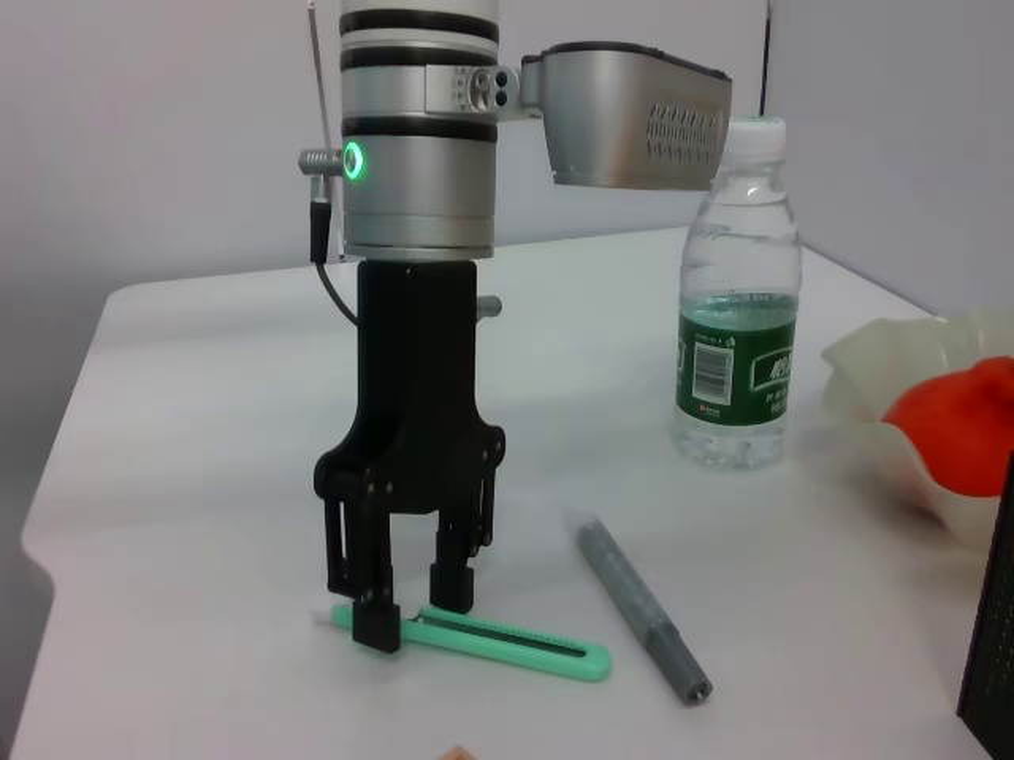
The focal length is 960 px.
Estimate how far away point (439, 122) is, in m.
0.328
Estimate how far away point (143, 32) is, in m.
0.764
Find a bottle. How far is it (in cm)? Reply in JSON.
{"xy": [735, 315], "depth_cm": 48.1}
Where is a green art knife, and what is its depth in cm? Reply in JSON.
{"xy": [512, 645], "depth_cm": 38.4}
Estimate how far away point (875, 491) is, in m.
0.496
